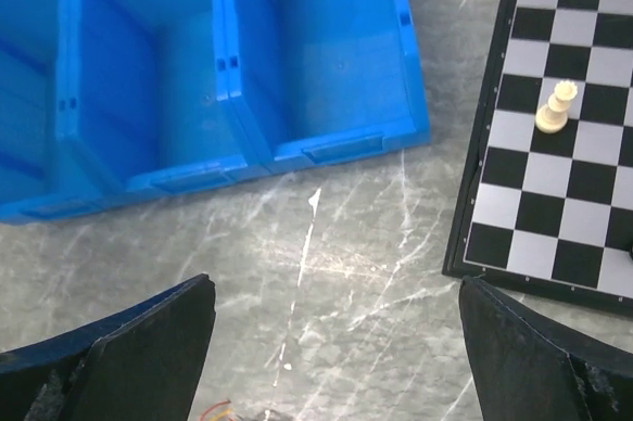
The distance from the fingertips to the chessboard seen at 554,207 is 0.278 metres.
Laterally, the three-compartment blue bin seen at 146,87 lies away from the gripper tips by 0.225 metres left.
